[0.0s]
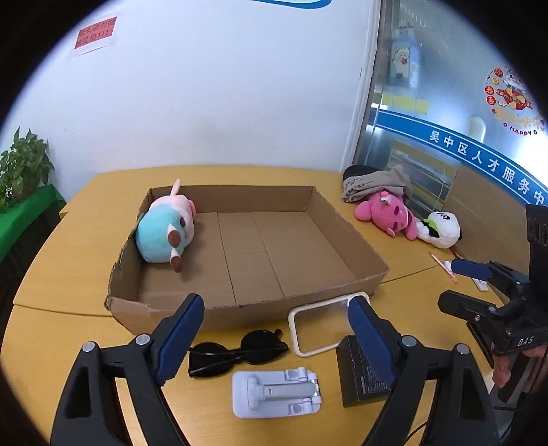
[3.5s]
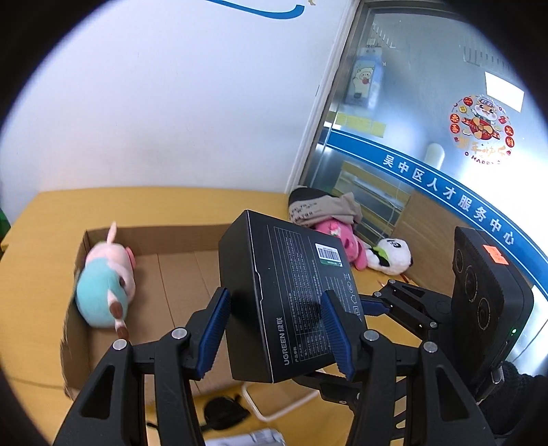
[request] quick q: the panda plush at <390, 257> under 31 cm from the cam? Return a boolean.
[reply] False
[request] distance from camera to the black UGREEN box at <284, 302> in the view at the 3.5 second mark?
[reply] Roughly 10.9 cm.
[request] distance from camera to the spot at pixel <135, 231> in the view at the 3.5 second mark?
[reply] It's roughly 37.9 cm from the lens.
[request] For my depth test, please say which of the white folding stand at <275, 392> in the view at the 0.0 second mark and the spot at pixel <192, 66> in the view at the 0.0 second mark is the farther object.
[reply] The spot at pixel <192, 66> in the view at the 0.0 second mark, I'd say.
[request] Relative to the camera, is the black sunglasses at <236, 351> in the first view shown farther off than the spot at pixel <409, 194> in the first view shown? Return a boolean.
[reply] False
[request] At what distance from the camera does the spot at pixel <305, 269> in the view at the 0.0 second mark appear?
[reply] It's about 41.6 cm away.
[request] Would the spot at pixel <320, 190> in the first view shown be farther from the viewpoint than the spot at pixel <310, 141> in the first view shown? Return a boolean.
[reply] False
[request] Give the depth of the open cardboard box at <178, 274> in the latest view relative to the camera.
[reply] I'd estimate 41.7 cm.
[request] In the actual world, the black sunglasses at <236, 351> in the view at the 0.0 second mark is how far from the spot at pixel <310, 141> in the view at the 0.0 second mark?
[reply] About 100.6 cm.
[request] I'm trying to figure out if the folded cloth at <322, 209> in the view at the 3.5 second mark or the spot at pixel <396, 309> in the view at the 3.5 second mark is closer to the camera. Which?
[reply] The spot at pixel <396, 309> in the view at the 3.5 second mark is nearer.
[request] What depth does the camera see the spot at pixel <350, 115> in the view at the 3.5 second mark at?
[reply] The depth is 91.6 cm.
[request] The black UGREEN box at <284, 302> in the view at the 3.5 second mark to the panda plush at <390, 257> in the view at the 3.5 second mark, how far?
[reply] 68.4 cm
